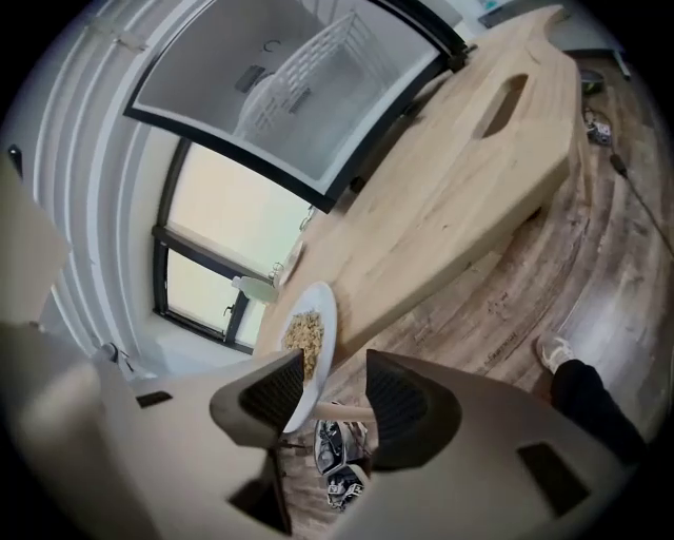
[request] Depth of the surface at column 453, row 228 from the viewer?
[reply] 7.1 cm
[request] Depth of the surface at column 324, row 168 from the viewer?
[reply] 20.6 cm
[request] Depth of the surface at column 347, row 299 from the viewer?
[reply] 13.0 cm
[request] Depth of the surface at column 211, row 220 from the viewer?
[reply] 92.0 cm
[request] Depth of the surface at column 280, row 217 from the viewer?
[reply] 100.1 cm
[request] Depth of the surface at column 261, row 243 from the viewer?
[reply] 106.3 cm
